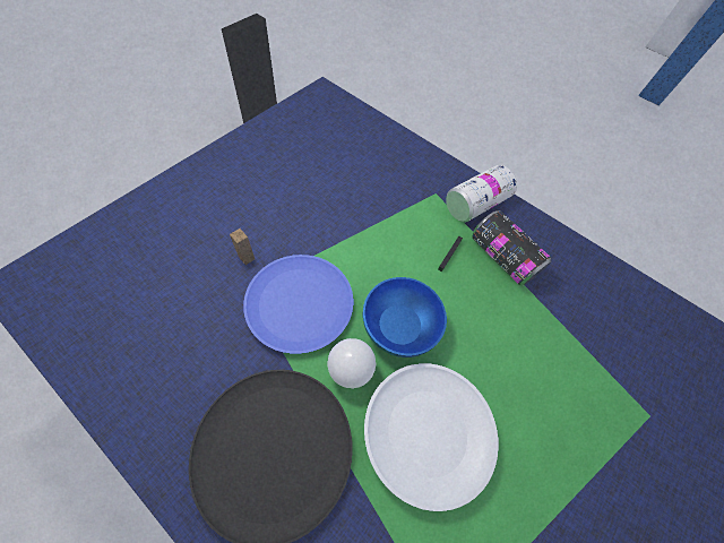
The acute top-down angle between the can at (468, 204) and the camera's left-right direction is 35°.
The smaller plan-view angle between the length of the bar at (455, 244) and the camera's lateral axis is 57°.
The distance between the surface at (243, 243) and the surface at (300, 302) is 0.125 m.
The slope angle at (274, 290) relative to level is 0°.
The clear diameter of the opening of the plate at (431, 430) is 0.168 m.
